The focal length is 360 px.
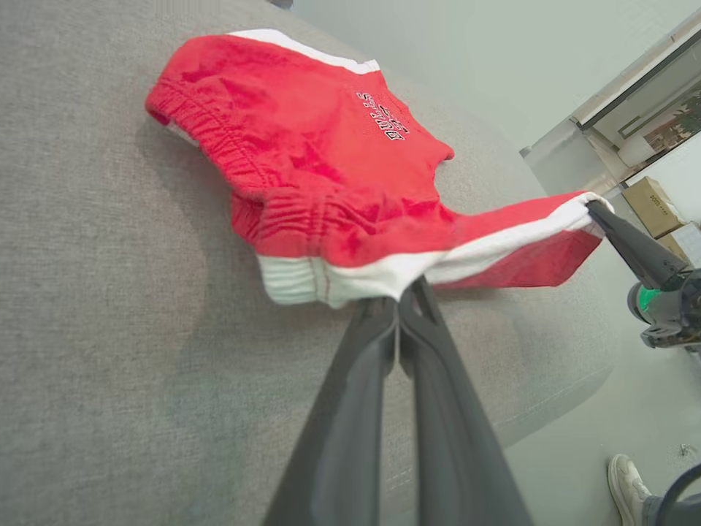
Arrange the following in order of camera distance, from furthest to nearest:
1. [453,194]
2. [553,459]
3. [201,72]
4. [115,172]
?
[553,459], [453,194], [201,72], [115,172]

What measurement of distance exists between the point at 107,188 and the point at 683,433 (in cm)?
195.9

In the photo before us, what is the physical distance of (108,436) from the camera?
147mm

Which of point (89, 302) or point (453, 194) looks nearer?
point (89, 302)

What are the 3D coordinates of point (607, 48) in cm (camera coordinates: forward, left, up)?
(91.6, -74.0, 62.0)

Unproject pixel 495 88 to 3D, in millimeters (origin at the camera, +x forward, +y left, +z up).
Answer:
(968, -417, 506)

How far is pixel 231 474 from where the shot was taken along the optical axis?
168 mm

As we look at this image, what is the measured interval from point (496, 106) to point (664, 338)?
3.223 feet

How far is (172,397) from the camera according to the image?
0.163 meters

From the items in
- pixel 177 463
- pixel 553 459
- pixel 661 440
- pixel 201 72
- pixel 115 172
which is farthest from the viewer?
pixel 661 440

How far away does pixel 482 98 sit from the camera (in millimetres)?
998

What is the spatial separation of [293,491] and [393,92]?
45.0 centimetres

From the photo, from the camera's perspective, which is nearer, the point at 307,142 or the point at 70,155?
the point at 70,155

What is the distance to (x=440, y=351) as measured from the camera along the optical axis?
0.243 ft

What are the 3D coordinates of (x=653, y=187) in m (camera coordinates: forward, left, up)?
(2.927, -2.775, 0.692)

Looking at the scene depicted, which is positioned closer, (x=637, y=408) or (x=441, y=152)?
(x=441, y=152)

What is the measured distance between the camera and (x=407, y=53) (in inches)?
32.37

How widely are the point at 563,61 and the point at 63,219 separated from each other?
1202 mm

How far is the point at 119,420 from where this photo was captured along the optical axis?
151 millimetres

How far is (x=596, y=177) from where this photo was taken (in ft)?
9.750

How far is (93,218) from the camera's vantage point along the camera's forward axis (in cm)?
17.1

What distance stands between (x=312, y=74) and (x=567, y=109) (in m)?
1.156

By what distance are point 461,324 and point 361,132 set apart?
7.30 inches
